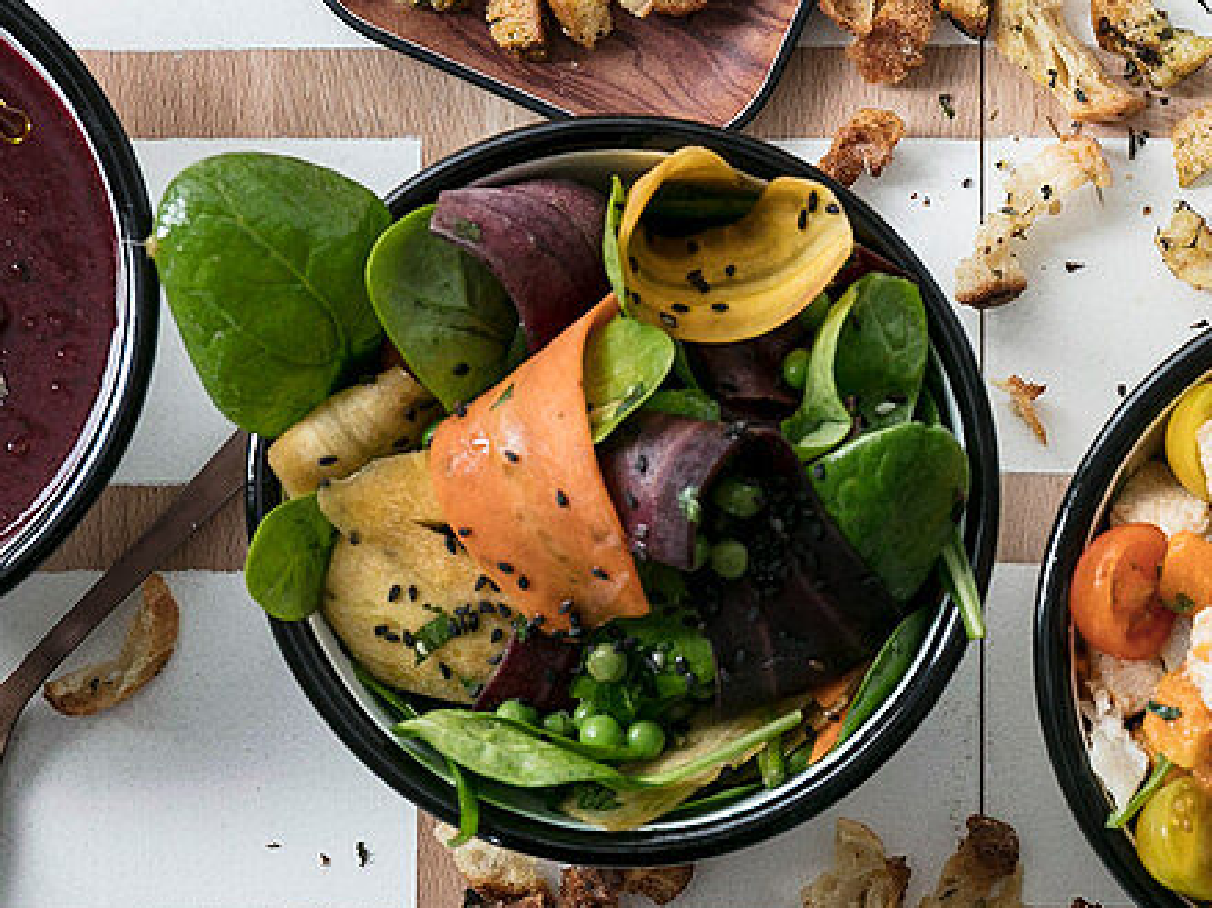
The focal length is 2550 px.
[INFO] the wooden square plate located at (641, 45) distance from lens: 50 cm
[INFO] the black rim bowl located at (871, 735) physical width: 13 cm
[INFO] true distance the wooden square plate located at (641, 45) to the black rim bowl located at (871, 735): 15 cm
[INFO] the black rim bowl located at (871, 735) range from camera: 43 cm
